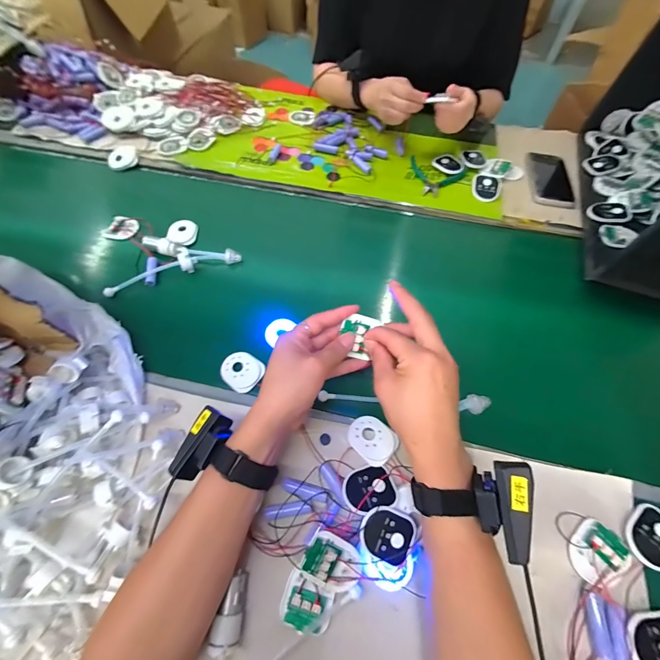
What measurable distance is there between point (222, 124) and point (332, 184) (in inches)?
12.20

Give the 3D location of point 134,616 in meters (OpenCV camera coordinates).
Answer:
(-0.157, 0.229, 0.257)

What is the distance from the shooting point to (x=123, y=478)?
0.37 metres

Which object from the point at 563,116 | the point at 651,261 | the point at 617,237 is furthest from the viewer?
the point at 563,116

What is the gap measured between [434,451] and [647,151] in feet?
2.51

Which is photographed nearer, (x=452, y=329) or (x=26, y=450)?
(x=26, y=450)

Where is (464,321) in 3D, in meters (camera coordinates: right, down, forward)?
(0.428, -0.029, 1.019)

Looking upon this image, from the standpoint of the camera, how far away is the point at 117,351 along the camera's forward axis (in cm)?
40.7

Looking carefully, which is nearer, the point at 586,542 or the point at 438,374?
the point at 438,374

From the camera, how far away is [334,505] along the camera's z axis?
0.35m

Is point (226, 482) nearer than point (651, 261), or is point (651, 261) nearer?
point (226, 482)

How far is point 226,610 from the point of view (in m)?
0.30

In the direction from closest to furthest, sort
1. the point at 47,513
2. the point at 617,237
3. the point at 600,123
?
the point at 47,513
the point at 617,237
the point at 600,123

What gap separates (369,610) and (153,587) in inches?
8.03

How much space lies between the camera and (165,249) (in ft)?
1.75

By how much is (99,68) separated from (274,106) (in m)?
0.39

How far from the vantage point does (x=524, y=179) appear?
0.64 metres

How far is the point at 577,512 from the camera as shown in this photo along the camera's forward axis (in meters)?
0.35

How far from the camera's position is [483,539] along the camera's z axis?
0.860 ft

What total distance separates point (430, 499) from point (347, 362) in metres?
0.16

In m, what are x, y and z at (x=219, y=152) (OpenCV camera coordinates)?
(-0.223, -0.358, 0.646)

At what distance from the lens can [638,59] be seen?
2.073 feet

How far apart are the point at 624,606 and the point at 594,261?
0.45m
